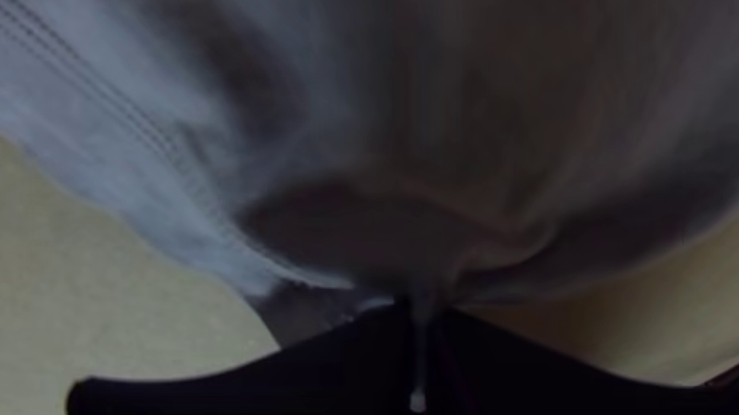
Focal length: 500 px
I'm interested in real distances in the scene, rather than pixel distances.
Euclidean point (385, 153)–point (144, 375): 122 mm
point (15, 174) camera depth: 90 mm
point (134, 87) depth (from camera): 74 mm
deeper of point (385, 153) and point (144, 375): point (144, 375)
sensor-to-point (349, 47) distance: 71 mm
